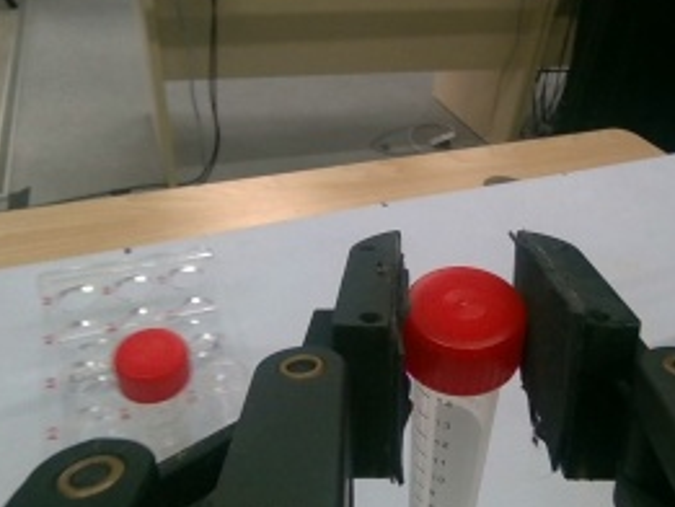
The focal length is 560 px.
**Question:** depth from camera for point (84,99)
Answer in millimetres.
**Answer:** About 2141 millimeters.

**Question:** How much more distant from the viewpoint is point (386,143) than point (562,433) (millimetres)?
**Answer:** Roughly 1910 millimeters.

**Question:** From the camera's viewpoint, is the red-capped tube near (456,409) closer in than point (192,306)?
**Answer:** Yes.

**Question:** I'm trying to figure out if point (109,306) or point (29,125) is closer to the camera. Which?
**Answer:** Looks like point (109,306).

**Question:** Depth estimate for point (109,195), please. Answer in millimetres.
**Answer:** Roughly 1668 millimeters.

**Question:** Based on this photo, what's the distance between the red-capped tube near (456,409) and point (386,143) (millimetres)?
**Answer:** The distance is about 1943 millimeters.

